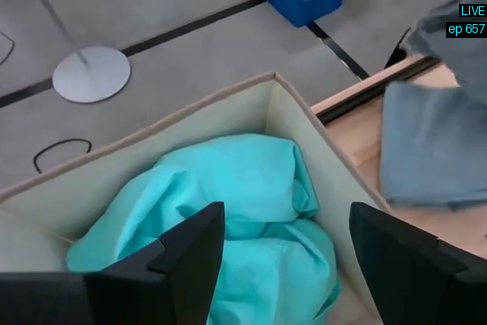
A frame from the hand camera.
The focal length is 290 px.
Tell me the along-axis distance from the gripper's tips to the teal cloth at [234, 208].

I'd say 0.177 m.

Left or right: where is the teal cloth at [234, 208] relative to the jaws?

Left, that's it.

